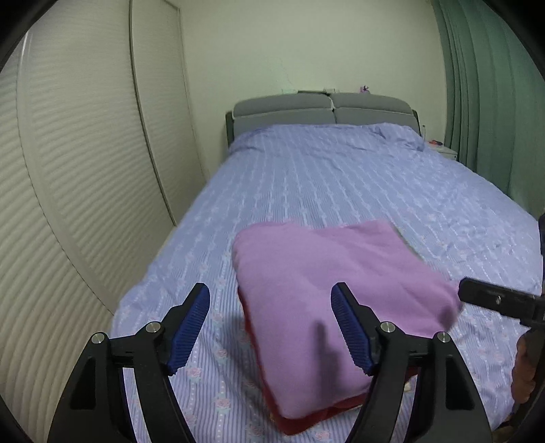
1. How far away does pixel column 342, row 145 sit from the point where this was shot? Give it in centimeters.
The scene depth at pixel column 342, row 145 is 114.6cm.
2. distance from camera to pixel column 225, row 198? Give it in centimeters.
The distance from the camera to pixel column 225, row 198 comes out to 75.0cm.
3. the depth at pixel column 139, row 133? Give it in centimeters.
Looking through the camera, pixel column 139, row 133 is about 98.2cm away.
4. How far from the camera would you say pixel column 244, row 263 is? Give it in centimeters.
The z-distance from the camera to pixel column 244, row 263 is 19.0cm.
